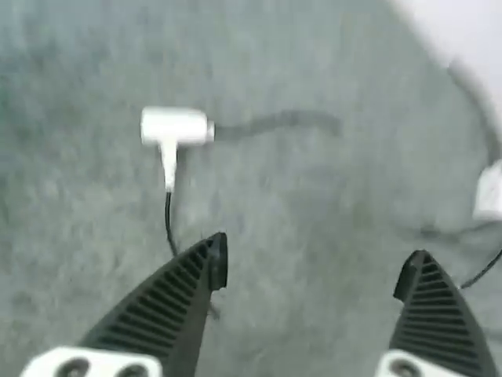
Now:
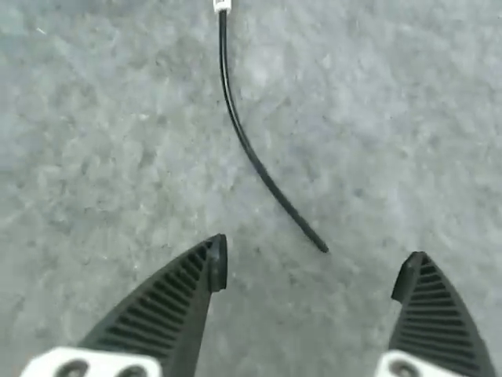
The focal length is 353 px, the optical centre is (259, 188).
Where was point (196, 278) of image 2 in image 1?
on the gripper
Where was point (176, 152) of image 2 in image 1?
[132, 264]
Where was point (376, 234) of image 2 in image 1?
[255, 318]
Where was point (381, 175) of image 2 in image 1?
[266, 280]
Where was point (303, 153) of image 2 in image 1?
hidden
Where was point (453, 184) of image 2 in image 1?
[320, 288]
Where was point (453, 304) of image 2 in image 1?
on the gripper
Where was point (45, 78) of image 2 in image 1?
[63, 221]
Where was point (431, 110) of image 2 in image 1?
[313, 237]
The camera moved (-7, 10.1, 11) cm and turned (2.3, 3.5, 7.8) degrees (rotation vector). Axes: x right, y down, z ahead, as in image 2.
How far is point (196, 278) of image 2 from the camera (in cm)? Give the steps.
Match in image 1: it moves with the camera, so can't triangulate
Depth by eye ≈ 10.7 cm
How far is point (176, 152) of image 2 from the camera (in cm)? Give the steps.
Match in image 1: (132, 264)
Lens distortion: small
With the camera's turn undone = (132, 264) rotated by (-2.3, -3.5, -7.8) degrees = (119, 300)
Shift in y = 300 - 152 = 148 px
Pixels from centre = 300 - 188 = 112 px
Depth = (focal length × move down - pixels from centre × move ahead) / shift = (353 × 10.1 - 112 × 11) / 148 = (3565.3 - 1232) / 148 = 2333.3 / 148 = 15.8 cm
